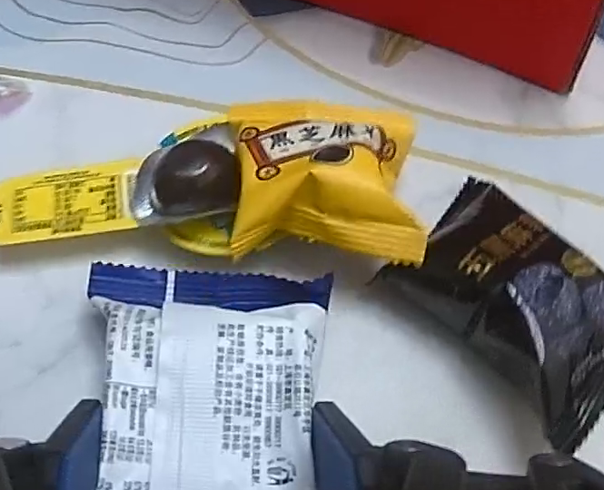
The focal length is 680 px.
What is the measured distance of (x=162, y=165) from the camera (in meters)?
0.195

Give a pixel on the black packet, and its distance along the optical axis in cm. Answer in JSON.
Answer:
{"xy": [540, 311], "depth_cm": 16.4}

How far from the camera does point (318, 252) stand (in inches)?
7.98

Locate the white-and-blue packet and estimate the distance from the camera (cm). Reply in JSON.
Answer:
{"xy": [211, 393], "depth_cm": 14.1}

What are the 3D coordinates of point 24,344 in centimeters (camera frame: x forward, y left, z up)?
(18.1, 7.9, -2.9)

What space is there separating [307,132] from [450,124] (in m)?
0.073

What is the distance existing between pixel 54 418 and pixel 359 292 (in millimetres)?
93

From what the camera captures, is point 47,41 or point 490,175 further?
point 47,41

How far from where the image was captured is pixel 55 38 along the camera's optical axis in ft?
0.824

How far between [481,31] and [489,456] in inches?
6.06

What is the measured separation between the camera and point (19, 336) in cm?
18.2

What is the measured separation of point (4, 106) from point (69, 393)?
0.118 m

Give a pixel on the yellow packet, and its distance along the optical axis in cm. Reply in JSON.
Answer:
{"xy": [314, 176], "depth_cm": 17.3}

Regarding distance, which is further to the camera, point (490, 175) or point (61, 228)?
point (490, 175)

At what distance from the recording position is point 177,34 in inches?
10.04

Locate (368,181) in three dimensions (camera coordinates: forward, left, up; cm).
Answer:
(17.3, -1.7, 1.6)

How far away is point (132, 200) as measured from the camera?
196mm

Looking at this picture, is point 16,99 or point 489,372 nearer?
point 489,372

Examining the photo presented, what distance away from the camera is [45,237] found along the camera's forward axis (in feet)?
0.614

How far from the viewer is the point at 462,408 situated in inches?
7.10
